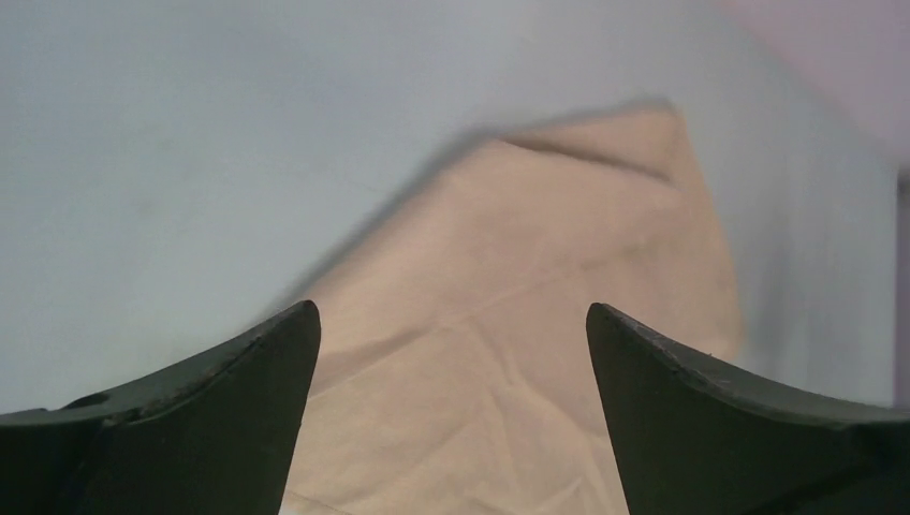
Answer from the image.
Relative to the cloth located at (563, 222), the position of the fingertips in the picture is lower.
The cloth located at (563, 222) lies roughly 27.7 centimetres from the fingertips.
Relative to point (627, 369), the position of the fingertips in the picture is higher.
